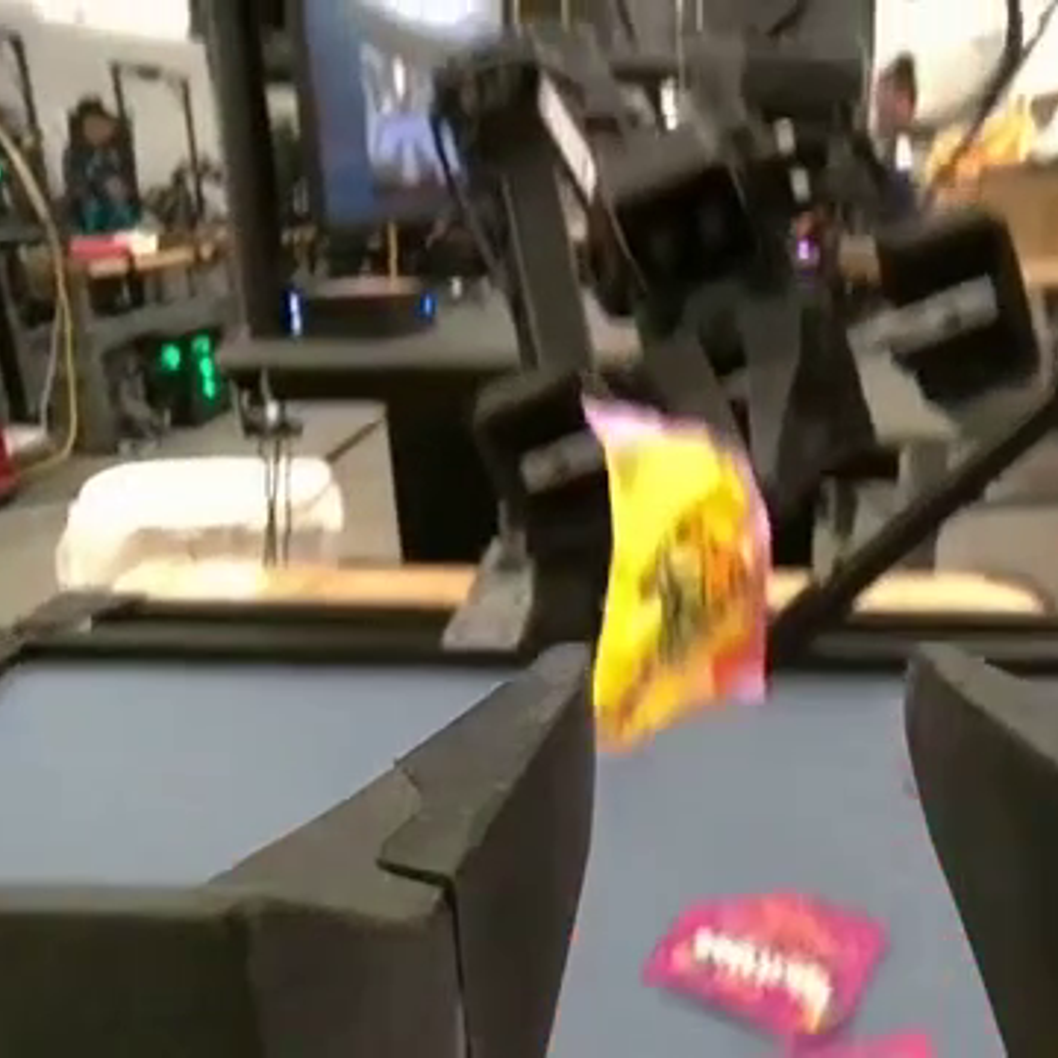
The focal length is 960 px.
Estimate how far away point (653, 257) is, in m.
0.318
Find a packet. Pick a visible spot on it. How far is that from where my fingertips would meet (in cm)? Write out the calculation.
Where the fingertips would meet: pixel (750, 704), depth ≈ 11.0 cm
Packet: pixel (768, 956), depth ≈ 38.9 cm
Ahead = object depth - fingertip depth = 38.9 - 11.0 = 27.9 cm
Right of the fingertips ≈ 3.3 cm
Down from the fingertips ≈ 15.3 cm
Distance = √(ahead² + right² + down²) = √(27.9² + 3.3² + 15.3²) = 32.0 cm
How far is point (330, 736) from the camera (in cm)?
55.0
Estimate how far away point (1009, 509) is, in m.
2.498
